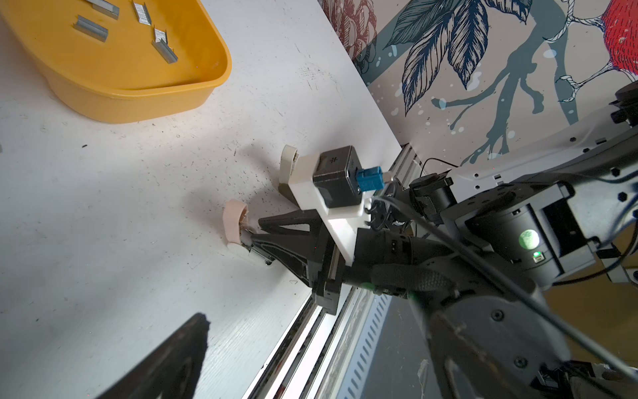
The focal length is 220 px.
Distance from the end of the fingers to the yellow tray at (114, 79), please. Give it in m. 0.302 m
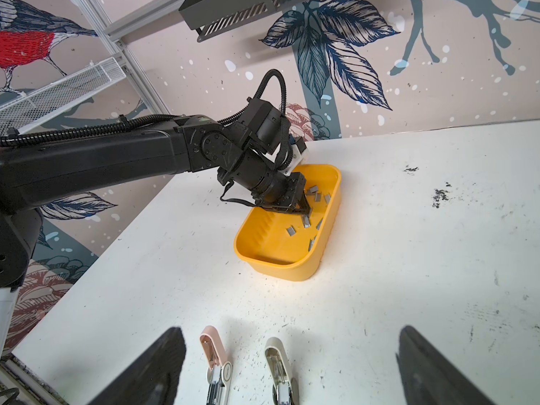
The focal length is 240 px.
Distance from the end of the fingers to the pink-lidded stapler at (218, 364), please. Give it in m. 0.322 m
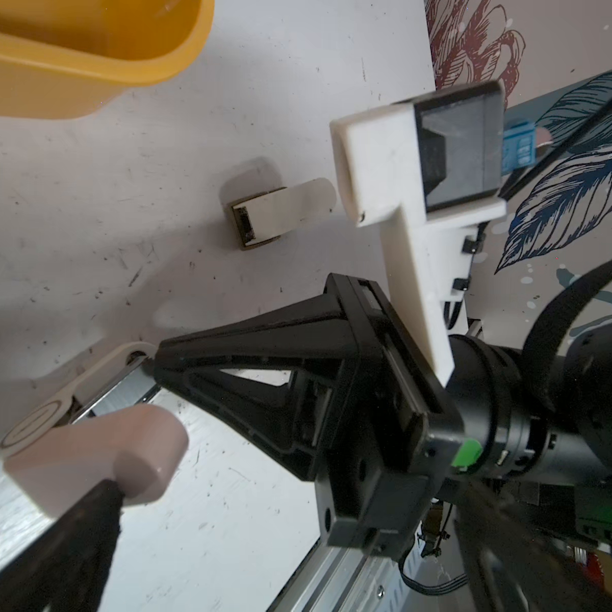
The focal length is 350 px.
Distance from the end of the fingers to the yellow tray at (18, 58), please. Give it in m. 0.123 m
